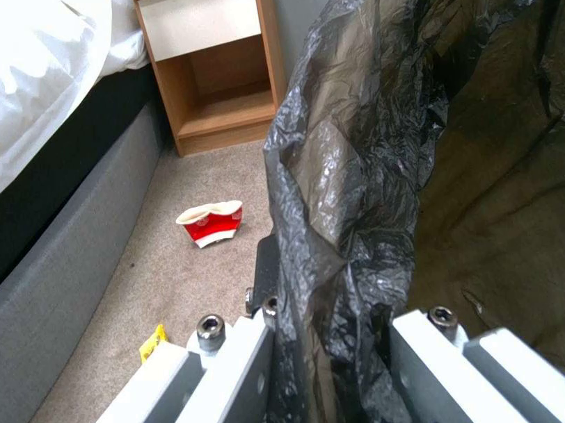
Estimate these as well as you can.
Which is farther out, the surface at (33, 77) or the surface at (144, 32)? Answer: The surface at (144, 32)
What's the z-distance of the surface at (114, 370) from the camera? Roughly is fine. Answer: 627 millimetres
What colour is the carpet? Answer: Beige-brown
Find the depth of the crinkled black bag located at (364, 156). Roughly is fine. Answer: 120 millimetres
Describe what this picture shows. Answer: A gripper is holding a thin black plastic bag in a bedroom, with a bed on the left, a wooden bedside cabinet at the back, and a crumpled red and white item and a small yellow item on the carpet.
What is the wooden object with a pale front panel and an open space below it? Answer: It is a small bedside cabinet with a drawer and an open shelf.
Between the surface at (144, 32) and the crinkled black bag located at (364, 156), what's the distance? Roughly is fine. Answer: 1032 millimetres
